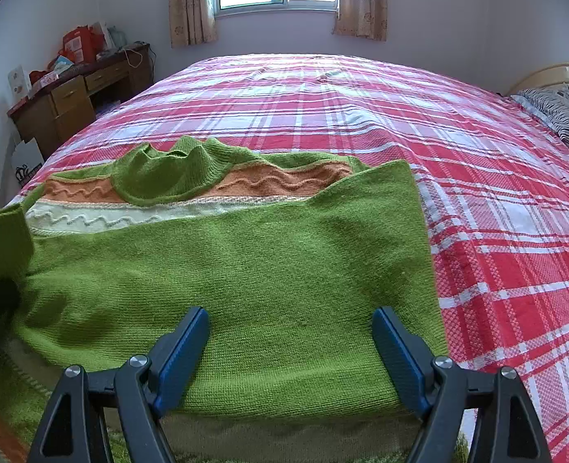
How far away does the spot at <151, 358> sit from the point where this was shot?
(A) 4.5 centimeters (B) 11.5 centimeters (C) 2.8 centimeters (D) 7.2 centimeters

D

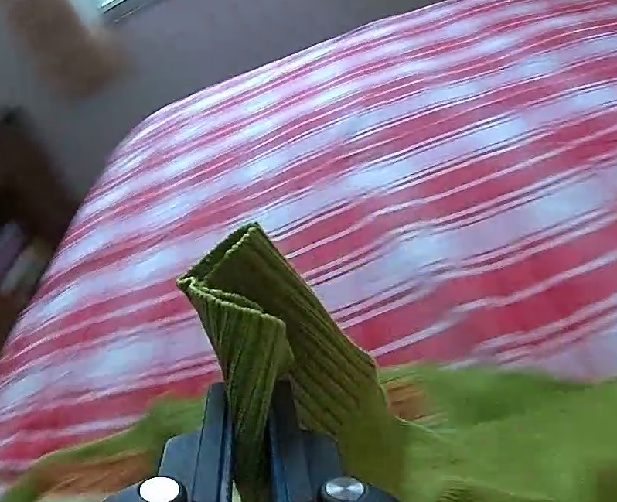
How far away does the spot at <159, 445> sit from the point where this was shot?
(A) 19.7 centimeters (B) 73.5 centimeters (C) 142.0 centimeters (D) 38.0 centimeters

D

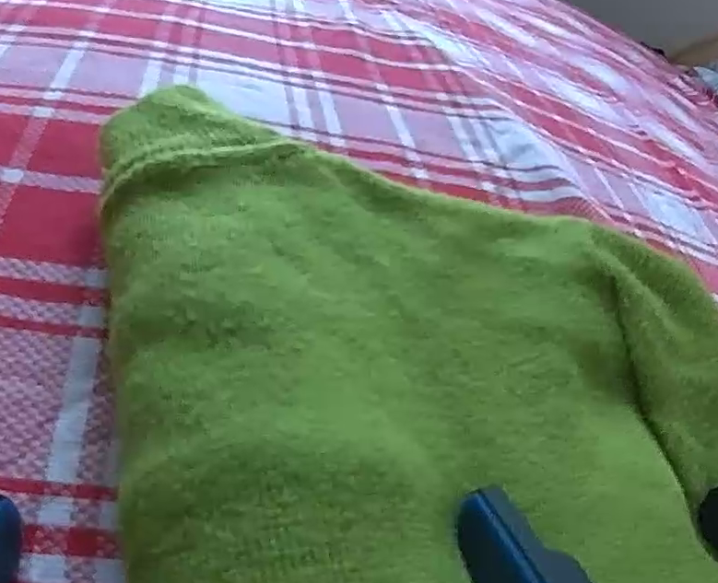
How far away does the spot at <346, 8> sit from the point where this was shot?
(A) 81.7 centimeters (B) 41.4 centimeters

B

